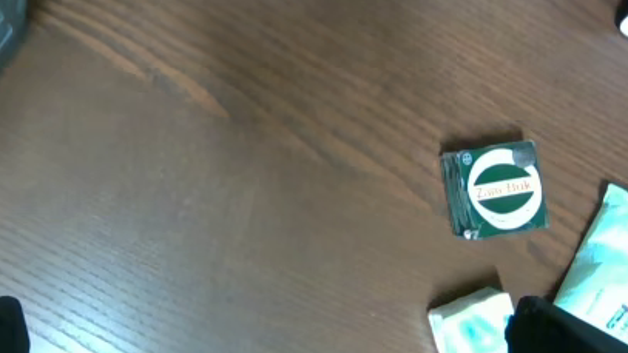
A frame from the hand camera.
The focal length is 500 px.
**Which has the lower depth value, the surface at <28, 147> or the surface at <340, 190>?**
The surface at <28, 147>

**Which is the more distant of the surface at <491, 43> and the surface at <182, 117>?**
The surface at <491, 43>

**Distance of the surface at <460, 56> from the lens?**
0.390 m

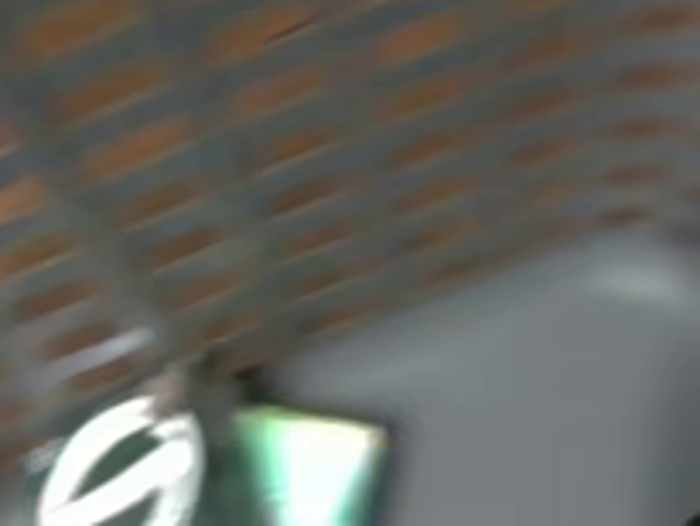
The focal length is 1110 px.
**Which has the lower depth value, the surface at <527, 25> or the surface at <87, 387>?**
The surface at <527, 25>

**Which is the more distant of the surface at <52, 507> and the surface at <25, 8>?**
The surface at <52, 507>

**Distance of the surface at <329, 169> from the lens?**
0.287 m

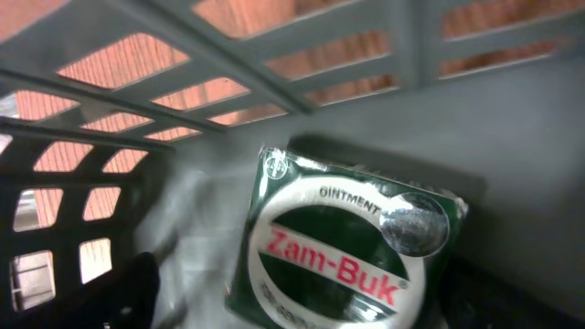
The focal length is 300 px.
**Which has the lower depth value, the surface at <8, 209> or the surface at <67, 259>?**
The surface at <8, 209>

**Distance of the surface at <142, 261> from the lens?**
0.089 m

